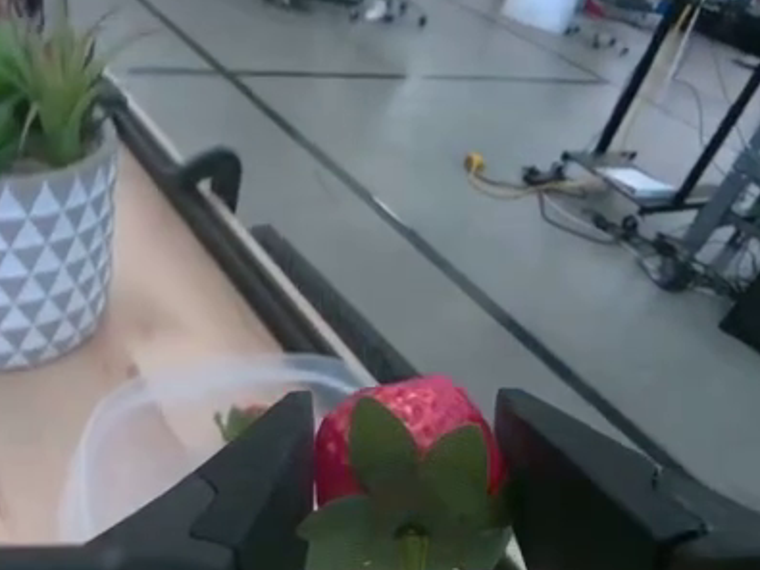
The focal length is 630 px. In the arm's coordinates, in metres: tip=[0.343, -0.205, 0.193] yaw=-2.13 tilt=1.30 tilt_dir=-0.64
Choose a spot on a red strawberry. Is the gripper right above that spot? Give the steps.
Red strawberry: at (428, 401)
Spot straight below the gripper: (406, 414)
Offset right in the picture ≈ 0.000 m
Offset up in the picture ≈ -0.004 m
Picture right, in the arm's axes = (cos(yaw), sin(yaw)) = (cos(-2.13), sin(-2.13)) = (-0.531, -0.848)
Picture up, in the arm's axes = (-sin(yaw), cos(yaw)) = (0.848, -0.531)
Move = offset right × picture right + offset up × picture up = 0.000 × (-0.531, -0.848) + (-0.004) × (0.848, -0.531) = (-0.003, 0.002) m
Goal = tip + move = (0.343, -0.205) + (-0.003, 0.002) = (0.340, -0.203) m
Distance to move = √((-0.003)² + 0.002²) = 0.004 m
Lined up (within 0.02 m)? 0.004 < 0.02, so yes
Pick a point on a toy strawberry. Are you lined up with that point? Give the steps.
Toy strawberry: at (403, 532)
Spot straight below the gripper: (406, 414)
Offset right in the picture ≈ 0.000 m
Offset up in the picture ≈ -0.020 m
Picture right, in the arm's axes = (cos(yaw), sin(yaw)) = (cos(-2.13), sin(-2.13)) = (-0.531, -0.848)
Picture up, in the arm's axes = (-sin(yaw), cos(yaw)) = (0.848, -0.531)
Move = offset right × picture right + offset up × picture up = 0.000 × (-0.531, -0.848) + (-0.020) × (0.848, -0.531) = (-0.017, 0.011) m
Goal = tip + move = (0.343, -0.205) + (-0.017, 0.011) = (0.326, -0.194) m
Distance to move = √((-0.017)² + 0.011²) = 0.02025 m
Lined up (within 0.02 m)? 0.02025 ≥ 0.02, so no
